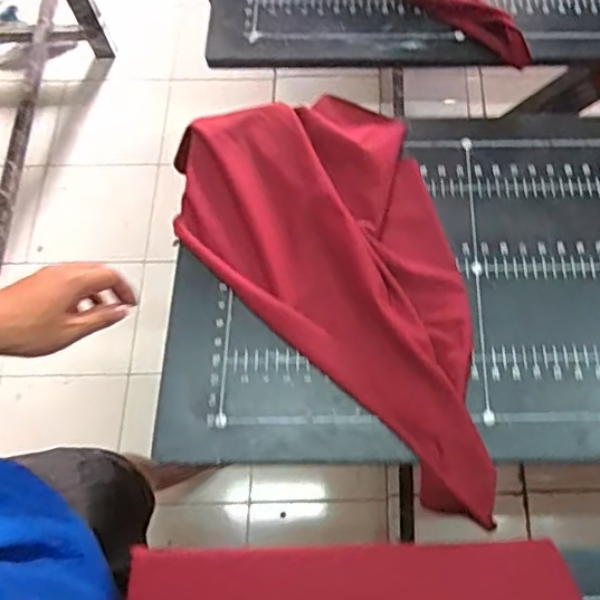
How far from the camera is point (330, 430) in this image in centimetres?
57.8

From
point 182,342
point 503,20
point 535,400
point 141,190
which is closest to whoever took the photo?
point 535,400

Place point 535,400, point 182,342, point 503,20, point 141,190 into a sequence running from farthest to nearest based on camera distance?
point 141,190, point 503,20, point 182,342, point 535,400

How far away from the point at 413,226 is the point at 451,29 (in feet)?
0.968

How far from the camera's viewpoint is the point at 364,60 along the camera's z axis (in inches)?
31.25

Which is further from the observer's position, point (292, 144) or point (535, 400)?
point (292, 144)

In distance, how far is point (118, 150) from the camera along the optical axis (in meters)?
2.006

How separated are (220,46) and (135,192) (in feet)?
3.897

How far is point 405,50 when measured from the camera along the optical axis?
787 millimetres

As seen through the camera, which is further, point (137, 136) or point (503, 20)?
point (137, 136)

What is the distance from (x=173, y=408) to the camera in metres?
0.606

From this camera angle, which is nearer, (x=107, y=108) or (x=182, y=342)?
(x=182, y=342)

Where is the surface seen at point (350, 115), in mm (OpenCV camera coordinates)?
(61, -210, 735)

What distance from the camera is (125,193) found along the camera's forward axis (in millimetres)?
1938

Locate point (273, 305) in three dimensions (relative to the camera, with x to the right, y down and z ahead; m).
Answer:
(-0.024, 0.007, 0.637)

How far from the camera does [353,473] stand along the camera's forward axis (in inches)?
56.05

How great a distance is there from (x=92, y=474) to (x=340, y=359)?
29.7 centimetres

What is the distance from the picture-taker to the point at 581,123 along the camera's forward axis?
699 mm

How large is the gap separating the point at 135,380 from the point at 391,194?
3.744ft

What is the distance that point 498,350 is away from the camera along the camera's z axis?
0.592 meters

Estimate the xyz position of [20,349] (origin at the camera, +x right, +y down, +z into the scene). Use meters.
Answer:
(-0.226, 0.043, 0.551)

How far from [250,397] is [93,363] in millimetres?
1160

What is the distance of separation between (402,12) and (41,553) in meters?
0.721
